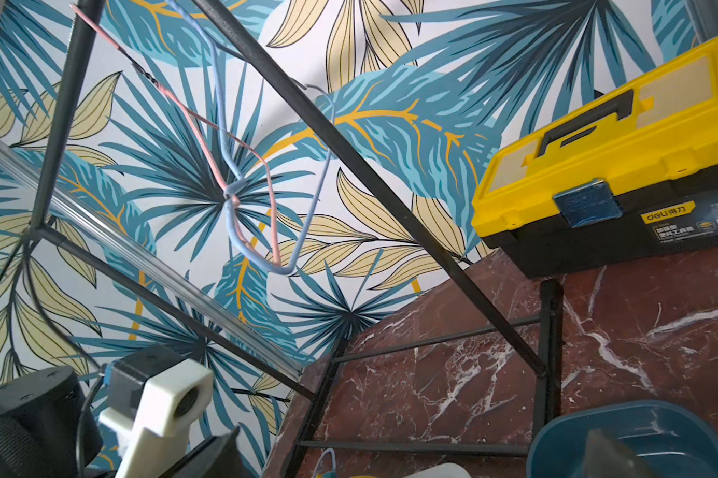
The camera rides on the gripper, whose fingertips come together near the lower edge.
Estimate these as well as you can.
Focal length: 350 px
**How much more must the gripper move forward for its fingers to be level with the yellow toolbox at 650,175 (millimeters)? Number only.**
323

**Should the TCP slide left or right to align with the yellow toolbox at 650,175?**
right

